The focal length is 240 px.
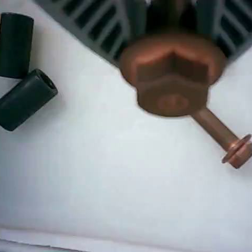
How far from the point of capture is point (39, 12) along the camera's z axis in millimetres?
242

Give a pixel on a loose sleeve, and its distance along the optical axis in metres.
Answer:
(13, 44), 0.210 metres

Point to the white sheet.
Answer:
(111, 210)

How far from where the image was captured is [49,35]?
0.808 ft

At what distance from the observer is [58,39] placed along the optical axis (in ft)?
0.814

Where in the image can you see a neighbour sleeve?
(24, 100)

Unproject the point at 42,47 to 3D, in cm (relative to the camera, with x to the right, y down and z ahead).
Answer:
(-8.8, -8.3, 24.6)

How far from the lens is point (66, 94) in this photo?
25.6cm

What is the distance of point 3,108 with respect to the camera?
21.0cm

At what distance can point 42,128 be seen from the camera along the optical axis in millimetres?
255

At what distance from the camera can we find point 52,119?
0.256 m

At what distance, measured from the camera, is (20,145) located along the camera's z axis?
0.826 ft

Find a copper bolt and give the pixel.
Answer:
(171, 73)
